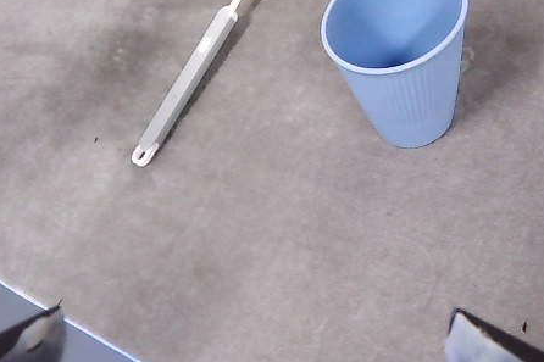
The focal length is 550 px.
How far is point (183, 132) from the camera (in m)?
0.485
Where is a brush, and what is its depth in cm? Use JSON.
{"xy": [196, 63], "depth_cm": 49.3}
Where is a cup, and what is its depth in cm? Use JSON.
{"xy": [397, 46], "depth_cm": 38.4}
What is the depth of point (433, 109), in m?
0.351
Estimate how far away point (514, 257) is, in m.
0.343
